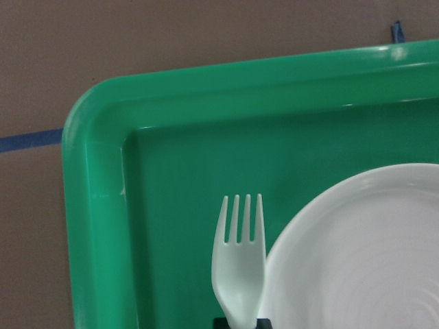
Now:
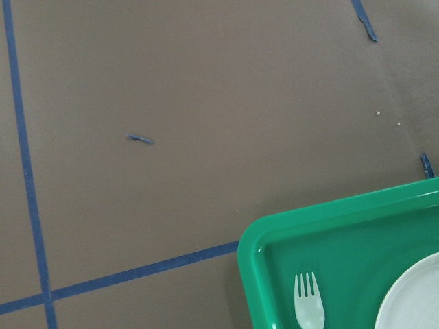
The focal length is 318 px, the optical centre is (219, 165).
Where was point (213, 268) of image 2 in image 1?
[48, 164]
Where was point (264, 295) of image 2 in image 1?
[99, 204]
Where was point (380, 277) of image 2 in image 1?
[292, 201]
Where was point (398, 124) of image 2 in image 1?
out of view
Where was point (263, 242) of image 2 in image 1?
[114, 128]
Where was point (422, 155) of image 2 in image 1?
[395, 23]
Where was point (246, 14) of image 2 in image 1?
out of view
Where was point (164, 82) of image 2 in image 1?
out of view
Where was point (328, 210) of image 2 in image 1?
[215, 79]
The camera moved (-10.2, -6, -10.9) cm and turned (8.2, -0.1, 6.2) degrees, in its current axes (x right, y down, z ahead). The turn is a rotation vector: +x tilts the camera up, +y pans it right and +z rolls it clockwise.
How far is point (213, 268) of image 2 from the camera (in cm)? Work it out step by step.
Match in image 1: (48, 164)
Lens distortion: small
With the camera's turn undone = (48, 164) rotated by (-8.2, 0.1, -6.2) degrees = (50, 229)
Shift in x = 50 − 213 = -163 px
Pixels from centre = 50 − 219 = -169 px
Depth = (focal length × move right − pixels from centre × move ahead) / shift = (318 × (-10.2) − (-169) × (-10.9)) / (-163) = (-3243.6 − 1842.1) / (-163) = -5085.7 / (-163) = 31.2 cm
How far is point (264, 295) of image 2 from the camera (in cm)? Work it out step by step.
Match in image 1: (99, 204)
Lens distortion: small
With the camera's turn undone = (99, 204) rotated by (-8.2, 0.1, -6.2) degrees = (103, 265)
Shift in x = 103 − 264 = -161 px
Pixels from centre = 103 − 219 = -116 px
Depth = (focal length × move right − pixels from centre × move ahead) / shift = (318 × (-10.2) − (-116) × (-10.9)) / (-161) = (-3243.6 − 1264.4) / (-161) = -4508 / (-161) = 28.0 cm
